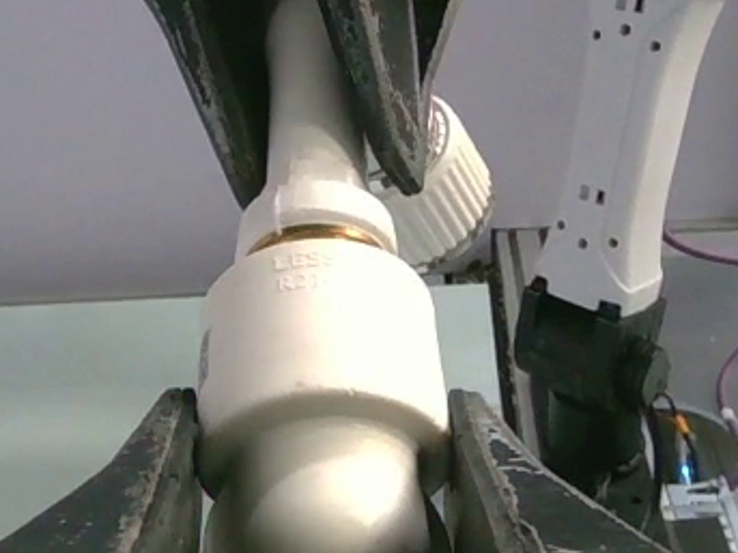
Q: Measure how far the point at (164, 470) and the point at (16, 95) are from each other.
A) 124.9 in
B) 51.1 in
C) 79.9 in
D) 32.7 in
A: D)
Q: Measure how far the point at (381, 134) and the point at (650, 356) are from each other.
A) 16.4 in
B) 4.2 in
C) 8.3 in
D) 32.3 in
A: A)
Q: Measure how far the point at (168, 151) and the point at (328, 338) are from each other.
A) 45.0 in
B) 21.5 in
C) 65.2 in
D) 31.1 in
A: D)
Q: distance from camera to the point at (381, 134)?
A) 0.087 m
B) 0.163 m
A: B)
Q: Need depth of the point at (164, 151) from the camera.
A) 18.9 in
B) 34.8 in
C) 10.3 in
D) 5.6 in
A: B)
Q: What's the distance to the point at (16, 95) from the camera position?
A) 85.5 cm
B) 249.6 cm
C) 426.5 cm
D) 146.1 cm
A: A)
